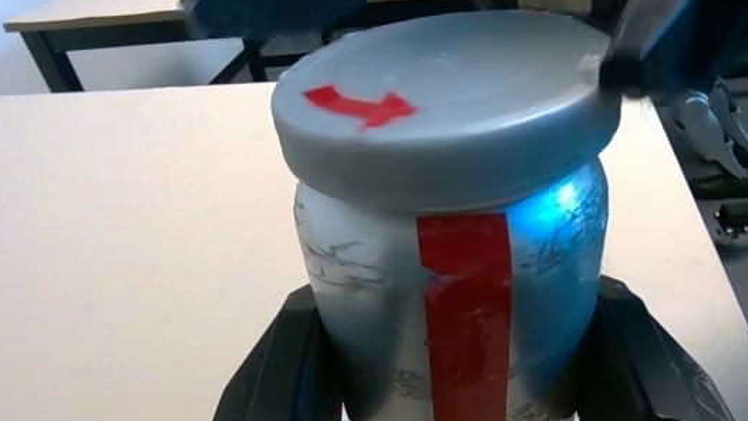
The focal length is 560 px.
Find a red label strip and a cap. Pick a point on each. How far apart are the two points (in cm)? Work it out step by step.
Red label strip: at (376, 115), depth ≈ 7.9 cm
Cap: at (467, 110), depth ≈ 7.6 cm
Offset across the image ≈ 1.3 cm
Depth offset = 7.9 − 7.6 = 0.3 cm
Total distance = √(offset across the image² + depth offset²) = √(1.3² + 0.3²) = 1.3 cm
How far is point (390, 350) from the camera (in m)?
0.091
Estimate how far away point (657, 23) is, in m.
0.075
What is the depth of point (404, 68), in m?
0.089
